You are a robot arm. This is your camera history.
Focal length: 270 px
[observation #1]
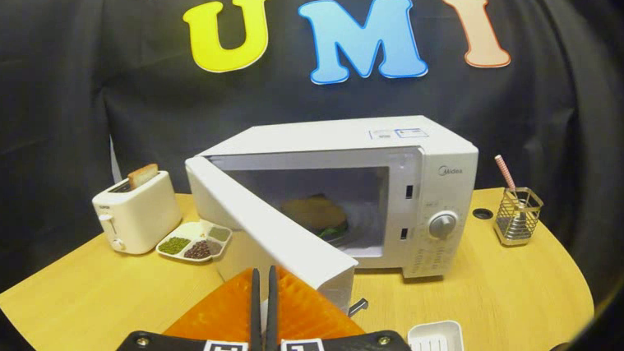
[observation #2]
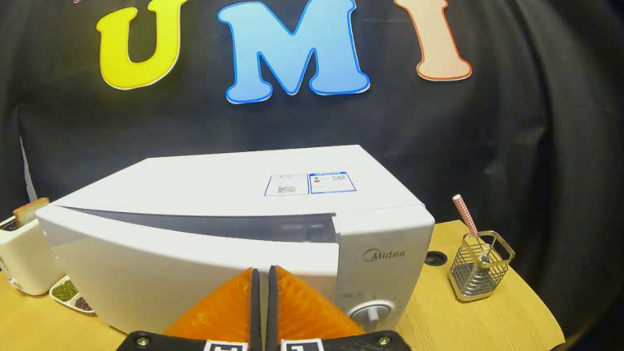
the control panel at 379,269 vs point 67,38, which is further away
point 67,38
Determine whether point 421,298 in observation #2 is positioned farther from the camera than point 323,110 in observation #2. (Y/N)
N
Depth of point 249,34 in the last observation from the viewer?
~539 mm
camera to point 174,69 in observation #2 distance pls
~559 mm
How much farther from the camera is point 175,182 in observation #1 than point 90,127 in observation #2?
357 mm
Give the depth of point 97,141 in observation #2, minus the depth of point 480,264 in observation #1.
198 mm
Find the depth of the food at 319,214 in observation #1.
~492 mm
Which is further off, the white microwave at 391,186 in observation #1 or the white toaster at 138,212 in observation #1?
the white toaster
